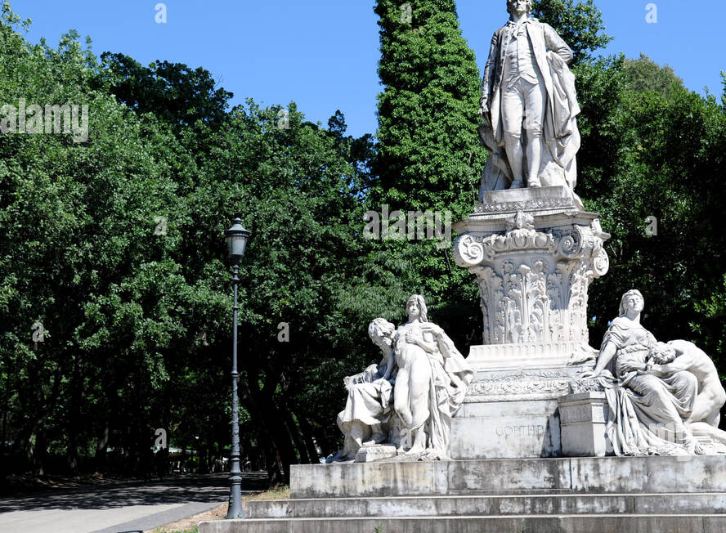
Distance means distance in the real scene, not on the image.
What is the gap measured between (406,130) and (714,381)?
17586 mm

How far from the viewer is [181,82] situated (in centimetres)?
3141

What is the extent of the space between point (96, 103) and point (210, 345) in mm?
7637

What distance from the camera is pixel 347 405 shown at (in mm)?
11515

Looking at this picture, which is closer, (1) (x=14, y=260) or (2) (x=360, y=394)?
(2) (x=360, y=394)

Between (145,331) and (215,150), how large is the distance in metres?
6.59

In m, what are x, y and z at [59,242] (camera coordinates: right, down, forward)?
(-6.24, -0.50, 20.04)

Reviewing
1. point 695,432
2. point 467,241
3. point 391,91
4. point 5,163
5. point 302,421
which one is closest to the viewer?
point 695,432

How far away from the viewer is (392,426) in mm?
11241

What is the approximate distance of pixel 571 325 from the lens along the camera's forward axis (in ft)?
39.2

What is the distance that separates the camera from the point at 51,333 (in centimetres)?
2309

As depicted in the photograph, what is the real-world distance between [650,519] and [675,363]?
1951 millimetres

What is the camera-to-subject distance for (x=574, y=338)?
1189 cm

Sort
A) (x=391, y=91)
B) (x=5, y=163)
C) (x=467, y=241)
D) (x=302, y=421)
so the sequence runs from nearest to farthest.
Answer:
(x=467, y=241), (x=5, y=163), (x=391, y=91), (x=302, y=421)

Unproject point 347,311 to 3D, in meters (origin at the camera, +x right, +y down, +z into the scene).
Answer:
(-0.40, 1.13, 24.37)

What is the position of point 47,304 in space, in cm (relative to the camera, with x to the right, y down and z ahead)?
(-660, 79, 2039)

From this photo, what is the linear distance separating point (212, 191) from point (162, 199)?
1704mm

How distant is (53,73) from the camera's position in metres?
24.1

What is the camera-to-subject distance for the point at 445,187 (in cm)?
2653

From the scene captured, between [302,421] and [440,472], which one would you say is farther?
[302,421]

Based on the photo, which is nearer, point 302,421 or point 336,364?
point 336,364

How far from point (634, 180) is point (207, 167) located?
11665 mm

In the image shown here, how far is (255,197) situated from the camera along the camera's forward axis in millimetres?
26285
